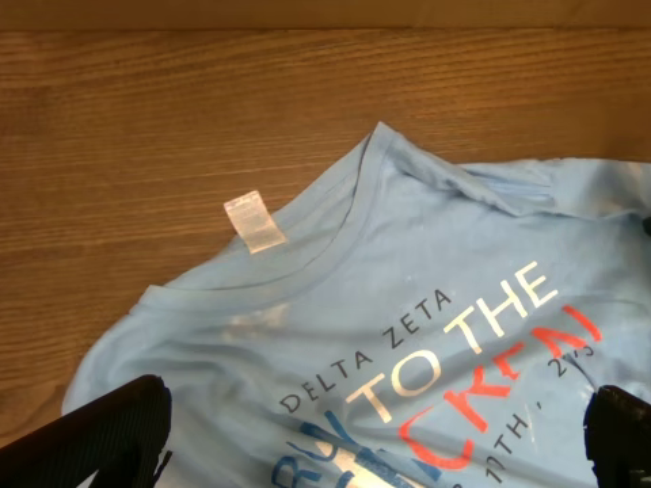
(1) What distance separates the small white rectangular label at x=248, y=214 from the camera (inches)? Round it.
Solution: 13 in
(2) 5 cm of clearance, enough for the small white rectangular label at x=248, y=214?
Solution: Yes
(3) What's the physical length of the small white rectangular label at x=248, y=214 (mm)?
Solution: 44 mm
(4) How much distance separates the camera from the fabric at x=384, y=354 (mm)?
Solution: 319 mm
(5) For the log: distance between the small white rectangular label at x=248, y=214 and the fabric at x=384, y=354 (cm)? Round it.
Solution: 14 cm
